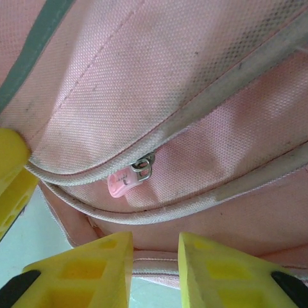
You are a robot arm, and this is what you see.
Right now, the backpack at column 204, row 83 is 6.0 cm from the gripper tips.
